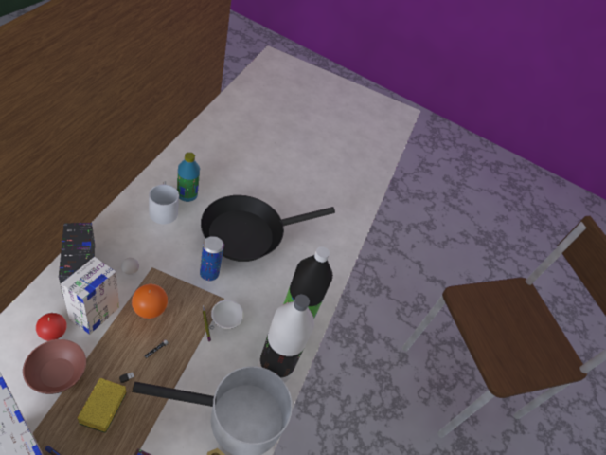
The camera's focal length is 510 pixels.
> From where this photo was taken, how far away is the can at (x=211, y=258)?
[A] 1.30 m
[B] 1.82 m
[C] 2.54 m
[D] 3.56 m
[A]
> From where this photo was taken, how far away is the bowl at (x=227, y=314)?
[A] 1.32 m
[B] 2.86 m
[A]
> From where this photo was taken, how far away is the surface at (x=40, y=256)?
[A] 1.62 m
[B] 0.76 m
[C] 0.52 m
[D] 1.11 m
[A]
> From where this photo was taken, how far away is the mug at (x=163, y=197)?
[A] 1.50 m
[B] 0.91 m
[A]
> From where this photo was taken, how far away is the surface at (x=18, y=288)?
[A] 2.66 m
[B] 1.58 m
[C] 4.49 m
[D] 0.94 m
[B]
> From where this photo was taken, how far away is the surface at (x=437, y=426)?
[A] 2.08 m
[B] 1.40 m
[A]
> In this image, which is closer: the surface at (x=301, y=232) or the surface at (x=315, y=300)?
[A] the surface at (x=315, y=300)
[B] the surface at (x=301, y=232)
[A]
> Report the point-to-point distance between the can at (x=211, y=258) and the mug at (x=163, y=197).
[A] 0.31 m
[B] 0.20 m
[A]
